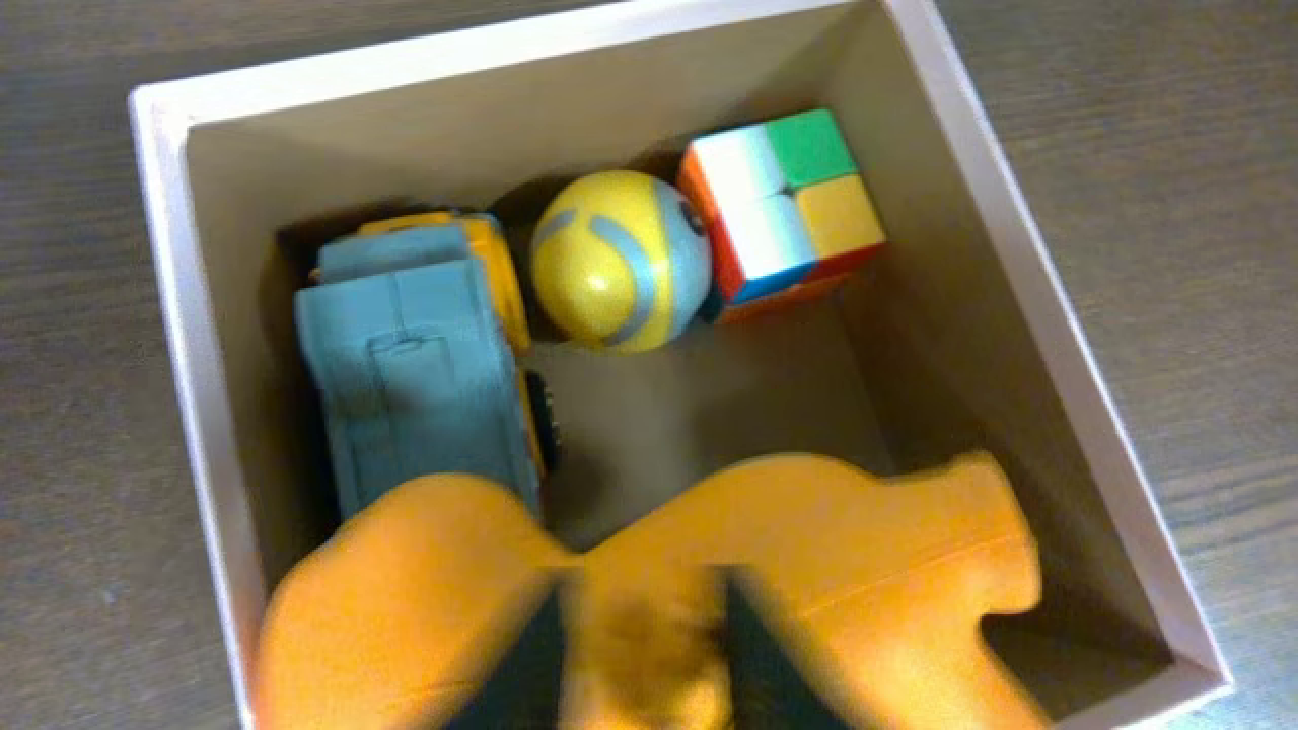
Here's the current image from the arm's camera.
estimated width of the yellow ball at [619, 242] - 53 mm.
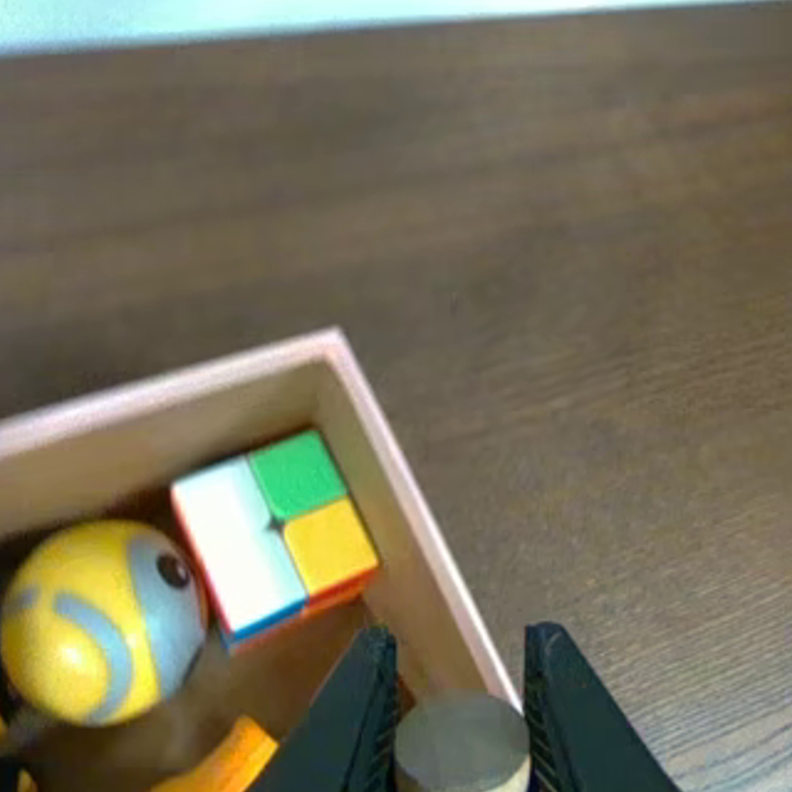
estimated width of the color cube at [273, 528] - 49 mm.
